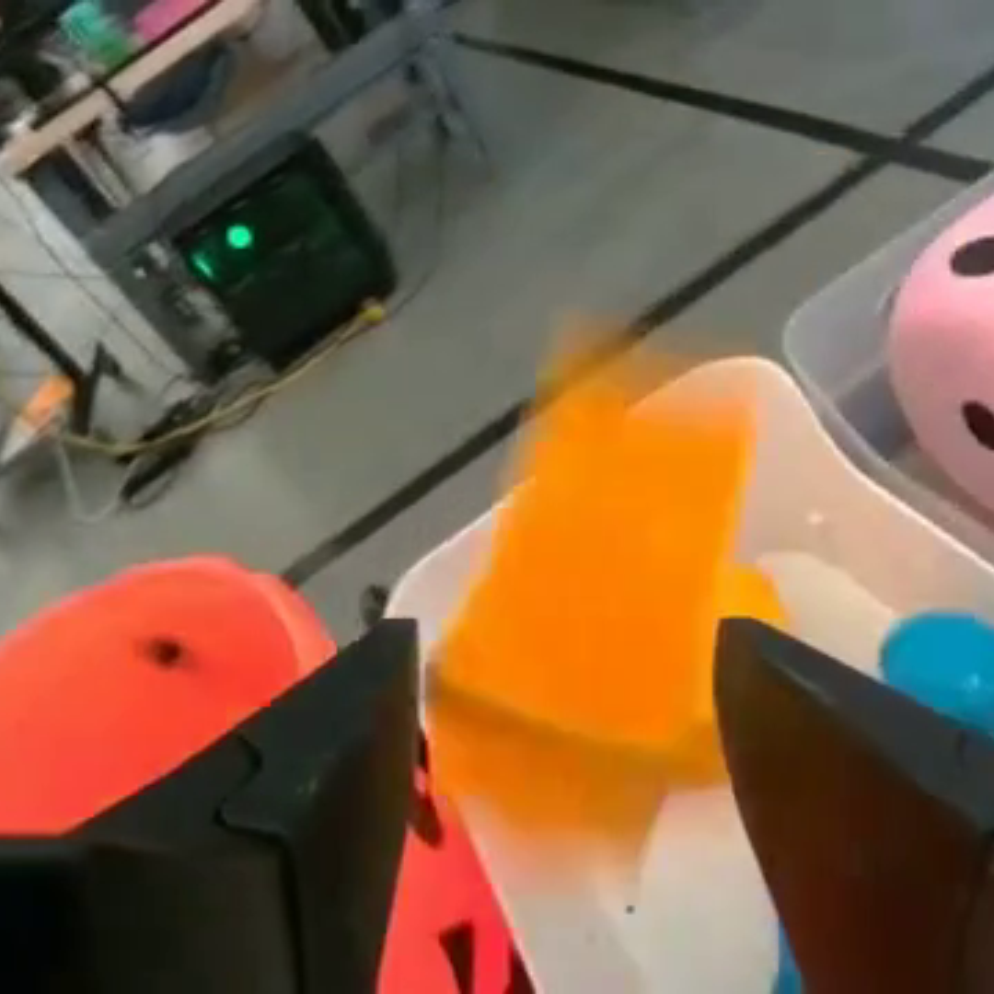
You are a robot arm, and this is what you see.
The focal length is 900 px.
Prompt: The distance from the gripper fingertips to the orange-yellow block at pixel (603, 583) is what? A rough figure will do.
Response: 1cm

